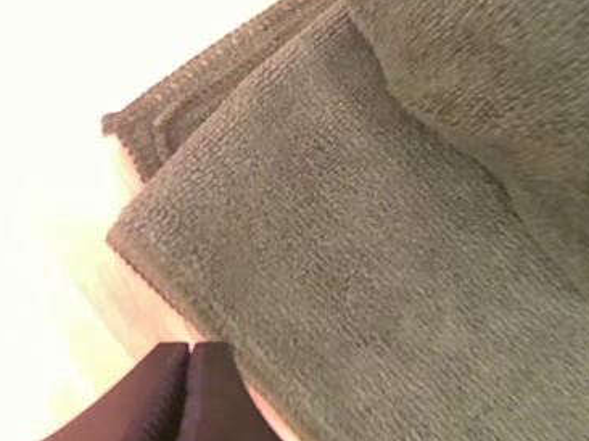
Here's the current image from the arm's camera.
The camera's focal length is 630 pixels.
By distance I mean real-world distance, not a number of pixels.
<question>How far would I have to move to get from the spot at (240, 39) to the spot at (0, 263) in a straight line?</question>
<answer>7.8 cm</answer>
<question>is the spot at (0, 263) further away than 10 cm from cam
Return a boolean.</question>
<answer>true</answer>
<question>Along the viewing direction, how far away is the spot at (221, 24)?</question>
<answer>16.4 cm</answer>
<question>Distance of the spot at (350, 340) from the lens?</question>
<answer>13.9 cm</answer>
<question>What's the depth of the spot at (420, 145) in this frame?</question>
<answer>14.1 cm</answer>
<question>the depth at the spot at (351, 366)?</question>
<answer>14.0 cm</answer>
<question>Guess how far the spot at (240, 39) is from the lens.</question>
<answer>13.6 cm</answer>
